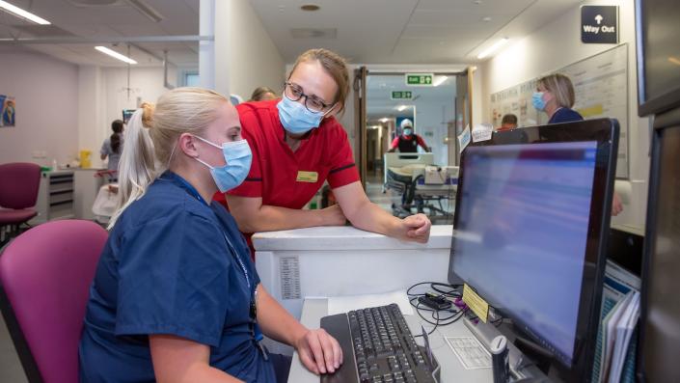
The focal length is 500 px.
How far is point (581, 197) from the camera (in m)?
0.696
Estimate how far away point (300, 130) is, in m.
1.462
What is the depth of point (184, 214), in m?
0.878
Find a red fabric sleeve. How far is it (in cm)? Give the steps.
Location: (256, 149)
Edges: (251, 109), (251, 196)
Size in pixels = 196 - 109 = 87 px
Real size ~ 23.4 cm
Depth = focal length * real size / size in pixels = 500 * 23.4 / 87 = 134.5 cm
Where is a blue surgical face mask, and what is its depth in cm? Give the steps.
Location: (232, 165)
Edges: (223, 192), (236, 141)
Size in pixels = sqrt((236 - 223)**2 + (192 - 141)**2) = 53 px
Real size ~ 11.7 cm
Depth = focal length * real size / size in pixels = 500 * 11.7 / 53 = 110.4 cm
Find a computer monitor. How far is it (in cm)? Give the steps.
Location: (539, 232)
Edges: (533, 126), (551, 368)
Size in pixels = sqrt((551 - 533)**2 + (368 - 126)**2) = 243 px
Real size ~ 37.6 cm
Depth = focal length * real size / size in pixels = 500 * 37.6 / 243 = 77.4 cm
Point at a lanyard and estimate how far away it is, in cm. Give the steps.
Location: (237, 259)
Edges: (223, 232), (250, 290)
Size in pixels = sqrt((250 - 223)**2 + (290 - 232)**2) = 64 px
Real size ~ 13.8 cm
Depth = focal length * real size / size in pixels = 500 * 13.8 / 64 = 107.8 cm
